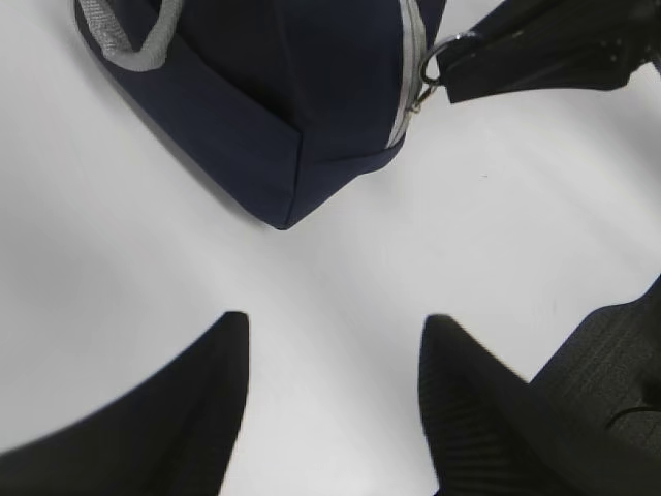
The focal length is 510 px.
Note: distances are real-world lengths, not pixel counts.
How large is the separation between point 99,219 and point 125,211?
1.9 cm

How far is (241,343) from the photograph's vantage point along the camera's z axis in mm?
107

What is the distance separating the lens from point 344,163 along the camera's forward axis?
275mm

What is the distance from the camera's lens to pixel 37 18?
0.410 m

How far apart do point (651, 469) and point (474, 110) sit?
429mm

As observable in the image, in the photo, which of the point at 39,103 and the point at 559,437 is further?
the point at 39,103

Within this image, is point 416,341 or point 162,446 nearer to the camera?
point 162,446

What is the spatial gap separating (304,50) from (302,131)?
4.4cm

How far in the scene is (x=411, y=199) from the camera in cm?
42.6

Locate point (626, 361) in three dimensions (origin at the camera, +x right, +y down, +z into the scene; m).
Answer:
(0.720, 0.316, 1.248)

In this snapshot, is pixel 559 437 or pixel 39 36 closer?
pixel 559 437

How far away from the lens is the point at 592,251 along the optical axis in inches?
17.35

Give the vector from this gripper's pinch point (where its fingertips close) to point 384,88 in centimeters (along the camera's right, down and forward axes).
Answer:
(2.2, -10.1, 11.3)

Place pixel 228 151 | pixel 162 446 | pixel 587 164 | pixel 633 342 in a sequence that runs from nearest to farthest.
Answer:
pixel 162 446 < pixel 228 151 < pixel 587 164 < pixel 633 342

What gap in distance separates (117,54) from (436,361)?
0.281 m

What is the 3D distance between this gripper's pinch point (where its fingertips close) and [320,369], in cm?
27.0

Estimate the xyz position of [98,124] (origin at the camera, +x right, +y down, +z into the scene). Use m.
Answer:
(-0.180, -0.083, 0.397)

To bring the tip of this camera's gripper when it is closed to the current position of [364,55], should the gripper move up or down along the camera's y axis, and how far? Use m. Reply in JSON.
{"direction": "up", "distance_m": 0.111}

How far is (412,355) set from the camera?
1.292 ft

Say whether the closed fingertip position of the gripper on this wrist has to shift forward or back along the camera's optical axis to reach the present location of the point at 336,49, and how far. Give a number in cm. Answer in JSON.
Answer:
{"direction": "forward", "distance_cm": 9.7}

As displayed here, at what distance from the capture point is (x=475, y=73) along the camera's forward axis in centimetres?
25.0

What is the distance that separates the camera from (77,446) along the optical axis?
0.207 ft

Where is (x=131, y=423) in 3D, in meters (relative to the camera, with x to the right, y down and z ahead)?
(-0.027, 0.026, 0.070)

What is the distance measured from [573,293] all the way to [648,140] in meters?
0.173

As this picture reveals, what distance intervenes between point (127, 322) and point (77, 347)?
0.119ft

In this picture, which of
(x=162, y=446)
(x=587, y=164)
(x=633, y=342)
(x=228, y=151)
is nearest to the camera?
(x=162, y=446)

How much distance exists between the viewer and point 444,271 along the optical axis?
0.415 metres
